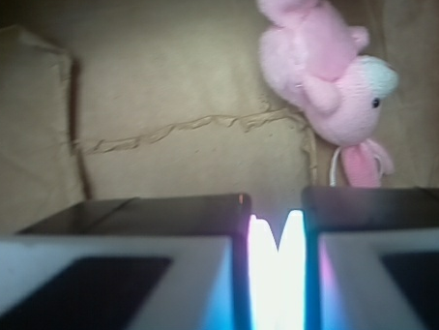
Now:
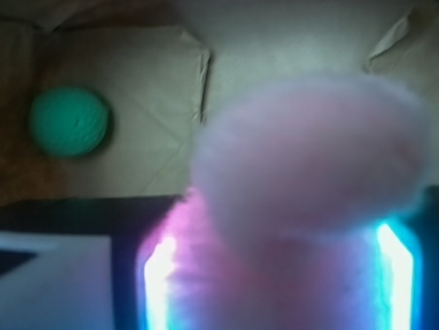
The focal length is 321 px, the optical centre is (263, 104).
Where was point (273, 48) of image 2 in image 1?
[160, 44]
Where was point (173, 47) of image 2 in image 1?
[21, 59]
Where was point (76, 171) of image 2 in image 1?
out of view
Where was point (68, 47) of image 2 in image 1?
out of view
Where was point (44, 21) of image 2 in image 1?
out of view
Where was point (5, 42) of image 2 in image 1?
out of view
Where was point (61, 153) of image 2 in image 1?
out of view
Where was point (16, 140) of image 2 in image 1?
out of view
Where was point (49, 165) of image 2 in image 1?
out of view
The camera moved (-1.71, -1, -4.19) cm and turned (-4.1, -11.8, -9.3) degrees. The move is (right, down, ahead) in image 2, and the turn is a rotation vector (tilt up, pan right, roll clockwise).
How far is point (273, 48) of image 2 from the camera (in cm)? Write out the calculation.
Match in image 1: (160, 44)
Lens distortion: small
Corrected for the turn = (160, 44) rotated by (4.1, 11.8, 9.3) degrees = (240, 12)
Disparity in y = 12 - 48 = -36 px
Pixels from centre = 12 - 104 = -92 px
Depth = (focal length * move down - pixels from centre * move ahead) / disparity = (321 * (-1) - (-92) * (-4.19)) / (-36) = (-321 - 385.48) / (-36) = -706.48 / (-36) = 19.6 cm
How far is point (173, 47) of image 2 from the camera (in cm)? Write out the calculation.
Match in image 1: (21, 59)
Lens distortion: too large to triangulate
Depth by eye: about 19.0 cm
